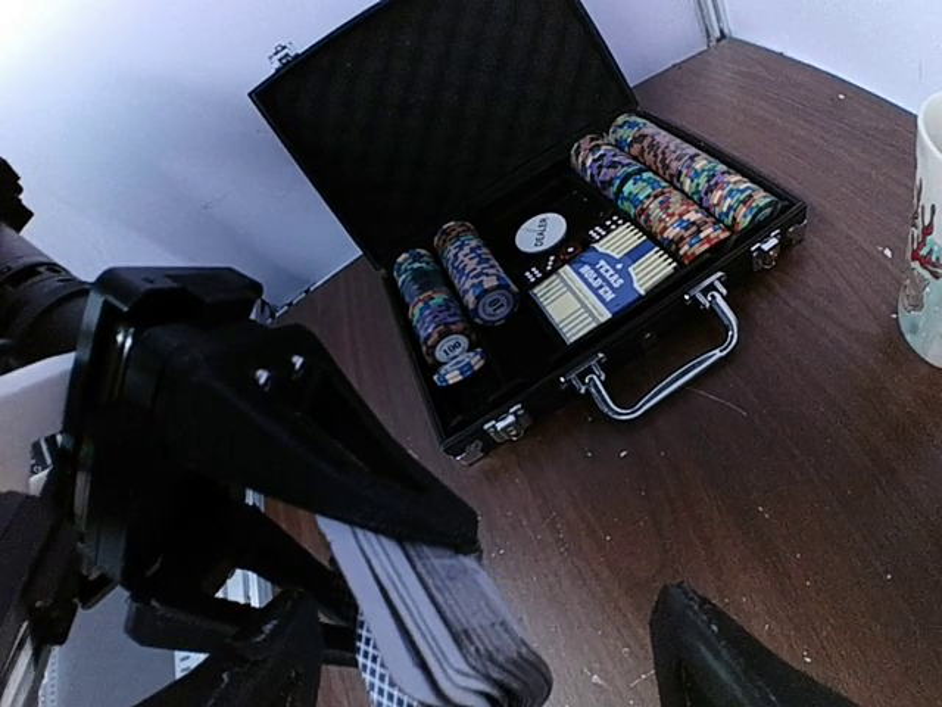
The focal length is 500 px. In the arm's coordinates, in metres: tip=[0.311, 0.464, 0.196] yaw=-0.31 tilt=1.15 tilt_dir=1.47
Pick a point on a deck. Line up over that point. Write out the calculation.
Deck: at (442, 610)
Spot straight below the gripper: (485, 618)
Error right in the image ~ -0.006 m
Error up in the image ~ 0.001 m
Image right, in the arm's axes = (cos(yaw), sin(yaw)) = (cos(-0.31), sin(-0.31)) = (0.952, -0.305)
Image up, in the arm's axes = (-sin(yaw), cos(yaw)) = (0.305, 0.952)
Move = error right * image right + error up * image up = -0.006 * (0.952, -0.305) + 0.001 * (0.305, 0.952) = (-0.005, 0.003) m
Goal = tip + move = (0.311, 0.464) + (-0.005, 0.003) = (0.306, 0.467) m
Distance to move = sqrt((-0.005)**2 + 0.003**2) = 0.006 m
Already lined up (within 0.02 m)? 0.006 < 0.02, so yes
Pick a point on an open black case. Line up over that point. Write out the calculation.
Open black case: at (590, 267)
Spot straight below the gripper: (485, 618)
Error right in the image ~ 0.019 m
Error up in the image ~ 0.246 m
Image right, in the arm's axes = (cos(yaw), sin(yaw)) = (cos(-0.31), sin(-0.31)) = (0.952, -0.305)
Image up, in the arm's axes = (-sin(yaw), cos(yaw)) = (0.305, 0.952)
Move = error right * image right + error up * image up = 0.019 * (0.952, -0.305) + 0.246 * (0.305, 0.952) = (0.093, 0.228) m
Goal = tip + move = (0.311, 0.464) + (0.093, 0.228) = (0.404, 0.692) m
Distance to move = sqrt(0.093**2 + 0.228**2) = 0.246 m
Already lined up (within 0.02 m)? 0.246 >= 0.02, so no
